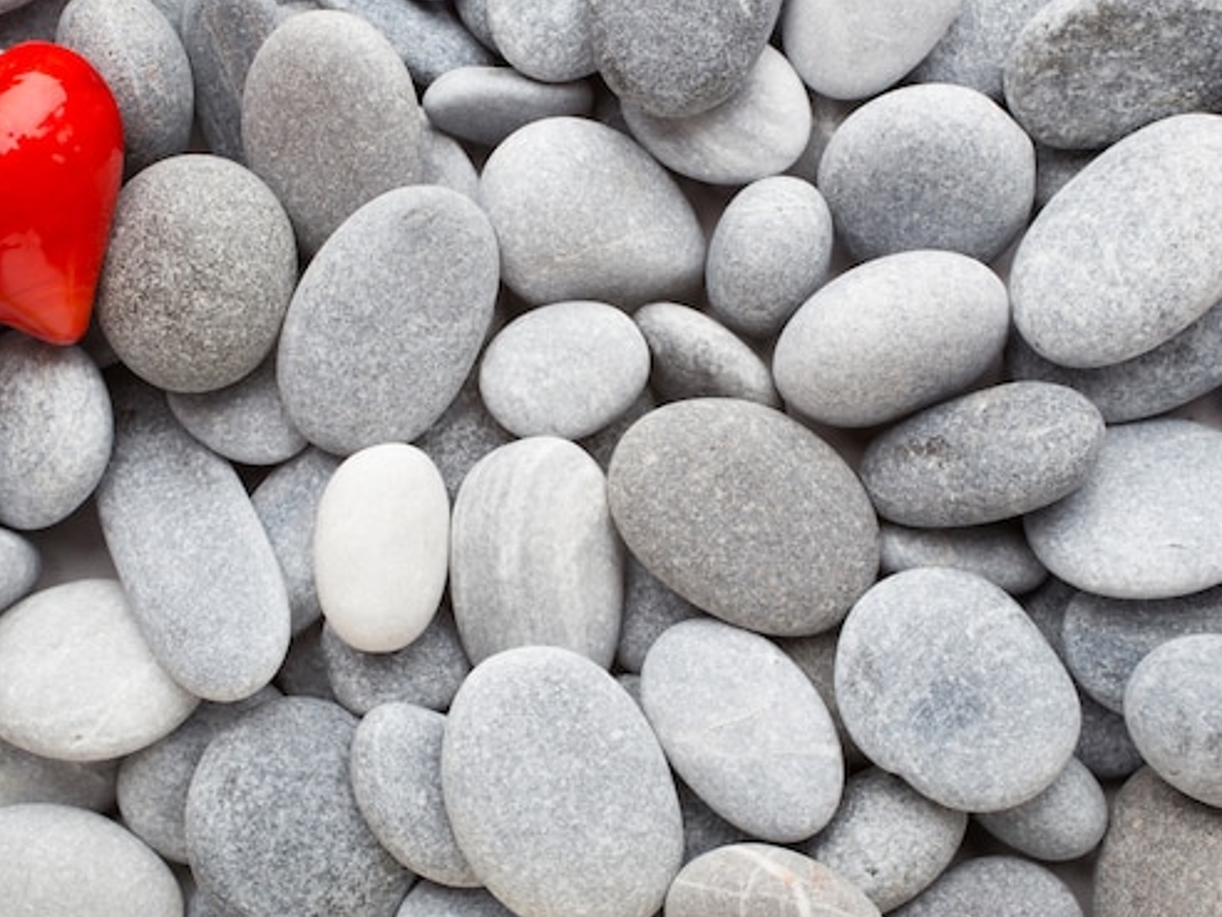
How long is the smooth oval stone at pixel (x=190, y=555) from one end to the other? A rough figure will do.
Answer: 5 centimeters.
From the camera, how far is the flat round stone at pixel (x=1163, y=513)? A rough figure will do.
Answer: 34 centimeters.
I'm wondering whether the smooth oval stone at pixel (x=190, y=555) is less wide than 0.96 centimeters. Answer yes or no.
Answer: No.
